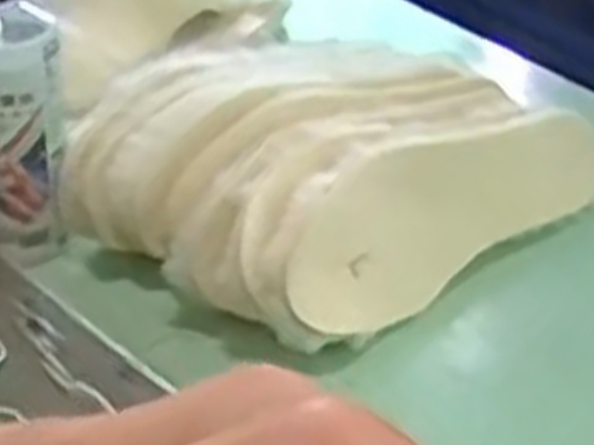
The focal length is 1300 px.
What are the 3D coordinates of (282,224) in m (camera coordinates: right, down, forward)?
(-0.008, 0.001, 0.718)

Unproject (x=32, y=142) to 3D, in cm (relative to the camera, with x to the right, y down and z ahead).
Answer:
(-14.8, -4.5, 74.5)

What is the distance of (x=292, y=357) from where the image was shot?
29.02 inches

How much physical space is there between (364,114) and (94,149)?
0.556ft

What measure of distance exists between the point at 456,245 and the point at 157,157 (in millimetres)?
191

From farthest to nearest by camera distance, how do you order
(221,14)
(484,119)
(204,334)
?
(221,14), (484,119), (204,334)

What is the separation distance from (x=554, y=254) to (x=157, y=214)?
0.253m

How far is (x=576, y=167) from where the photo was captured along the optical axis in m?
0.871

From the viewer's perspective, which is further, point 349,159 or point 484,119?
point 484,119

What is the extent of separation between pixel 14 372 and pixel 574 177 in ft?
1.327

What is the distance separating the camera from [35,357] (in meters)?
0.661

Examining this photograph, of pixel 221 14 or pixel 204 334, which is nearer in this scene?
pixel 204 334

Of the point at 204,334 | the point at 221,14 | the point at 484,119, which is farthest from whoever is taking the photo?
the point at 221,14

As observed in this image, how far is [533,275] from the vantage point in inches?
31.67

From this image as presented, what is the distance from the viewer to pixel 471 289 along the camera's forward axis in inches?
31.47

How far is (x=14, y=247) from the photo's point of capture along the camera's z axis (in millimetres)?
786

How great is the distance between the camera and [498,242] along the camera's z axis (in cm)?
82.2

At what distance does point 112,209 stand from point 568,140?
1.030 feet

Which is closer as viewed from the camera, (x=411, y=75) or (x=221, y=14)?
(x=411, y=75)

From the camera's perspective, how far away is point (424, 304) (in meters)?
0.777

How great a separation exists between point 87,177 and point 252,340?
0.442 feet

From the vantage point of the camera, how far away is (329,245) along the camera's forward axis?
28.54 inches

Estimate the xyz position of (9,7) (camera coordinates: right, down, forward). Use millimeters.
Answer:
(-159, -119, 730)
